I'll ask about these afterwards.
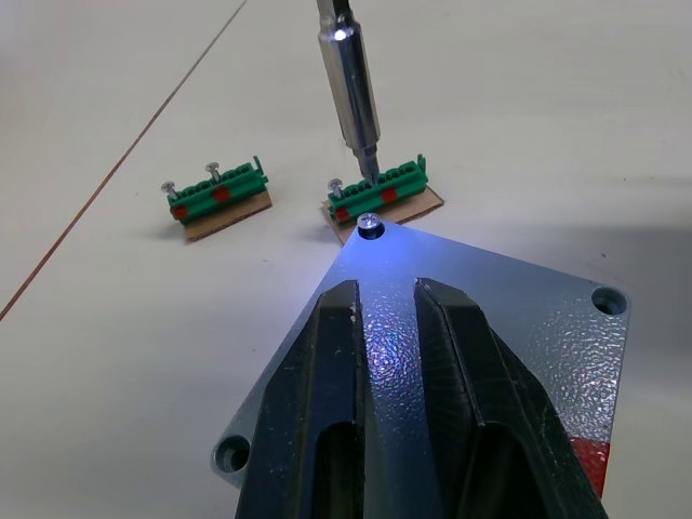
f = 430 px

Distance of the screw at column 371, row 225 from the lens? 4.9 inches
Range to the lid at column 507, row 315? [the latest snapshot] 4.0 inches
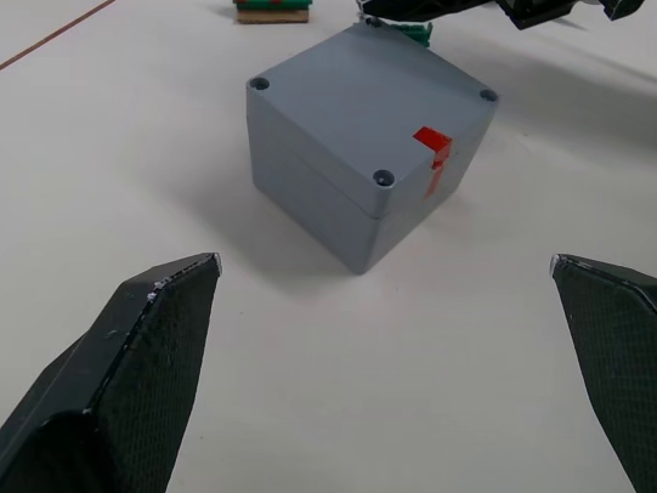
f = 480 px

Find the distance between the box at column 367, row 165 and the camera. 6.5 inches
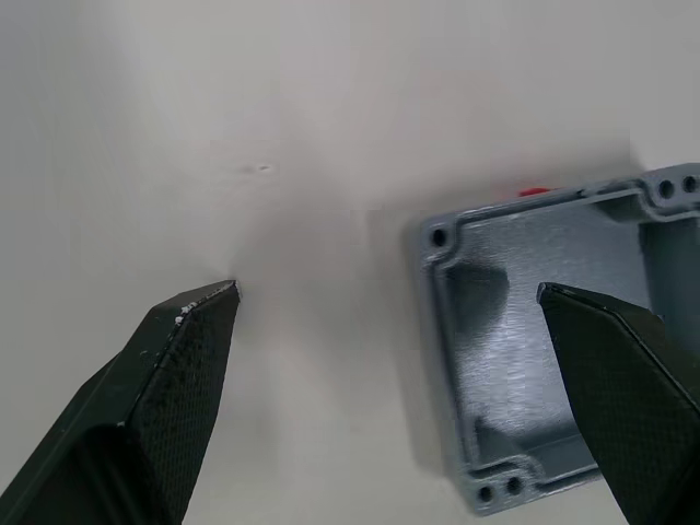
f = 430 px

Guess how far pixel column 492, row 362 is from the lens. 4.5 inches
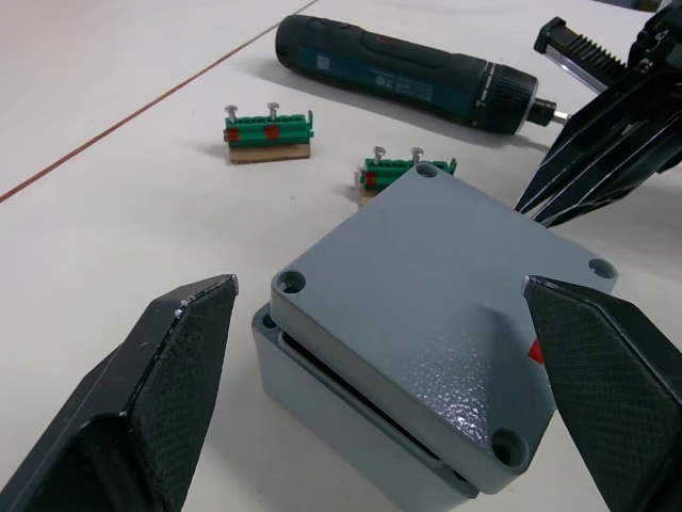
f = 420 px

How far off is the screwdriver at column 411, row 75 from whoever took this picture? 10.2 inches
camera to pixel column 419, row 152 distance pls 9.4 inches
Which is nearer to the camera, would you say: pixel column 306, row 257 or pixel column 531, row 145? Pixel column 306, row 257
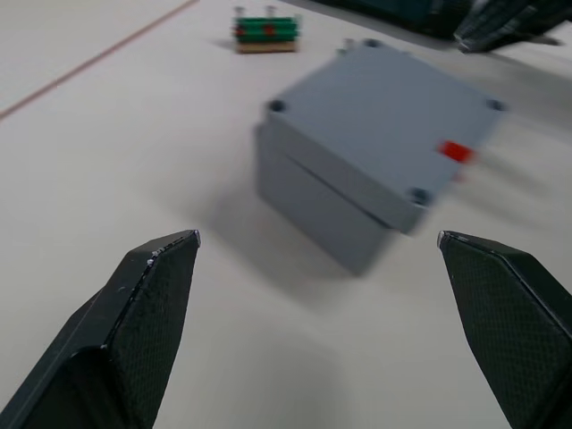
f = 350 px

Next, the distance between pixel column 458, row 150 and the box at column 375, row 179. 1.5 inches
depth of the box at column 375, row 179 4.8 inches
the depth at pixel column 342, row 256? 6.3 inches
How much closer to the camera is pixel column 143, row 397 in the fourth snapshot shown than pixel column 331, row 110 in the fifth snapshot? 3.3 inches
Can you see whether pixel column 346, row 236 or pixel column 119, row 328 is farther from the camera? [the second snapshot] Pixel column 346, row 236
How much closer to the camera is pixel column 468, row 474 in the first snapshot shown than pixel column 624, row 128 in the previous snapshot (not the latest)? 3.4 inches
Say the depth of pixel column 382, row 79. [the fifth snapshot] 6.2 inches
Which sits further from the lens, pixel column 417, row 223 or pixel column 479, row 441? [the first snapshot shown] Pixel column 417, row 223
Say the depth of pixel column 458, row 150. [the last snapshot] 5.3 inches
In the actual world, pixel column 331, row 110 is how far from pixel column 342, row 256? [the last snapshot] 2.5 inches
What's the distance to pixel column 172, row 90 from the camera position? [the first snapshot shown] 12.0 inches
